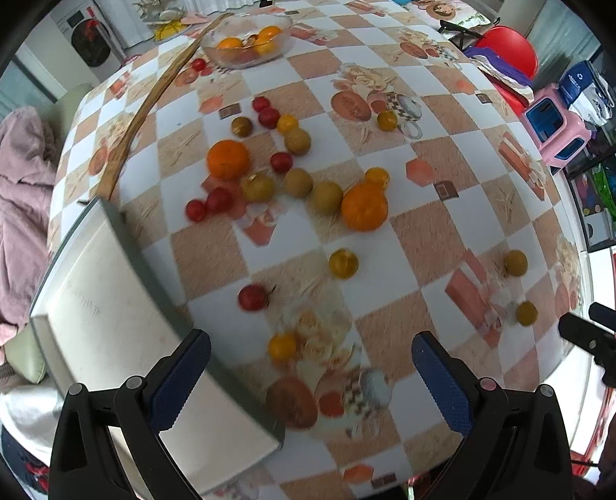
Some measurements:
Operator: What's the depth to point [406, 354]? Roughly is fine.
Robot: Looks like 18 centimeters.
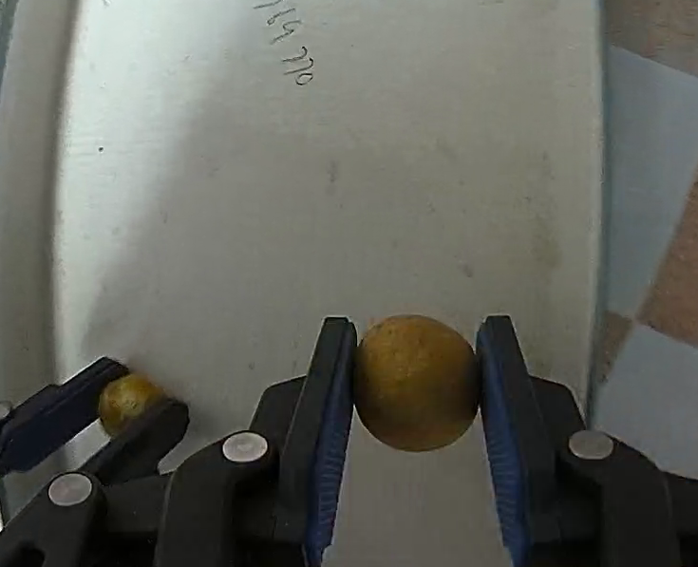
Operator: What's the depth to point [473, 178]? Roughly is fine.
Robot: Looks like 15 centimeters.
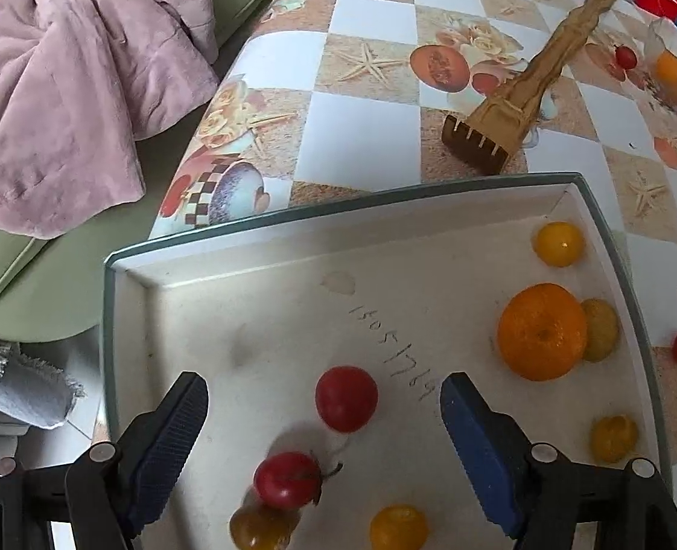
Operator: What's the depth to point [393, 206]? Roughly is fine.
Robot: Looks like 14 centimeters.
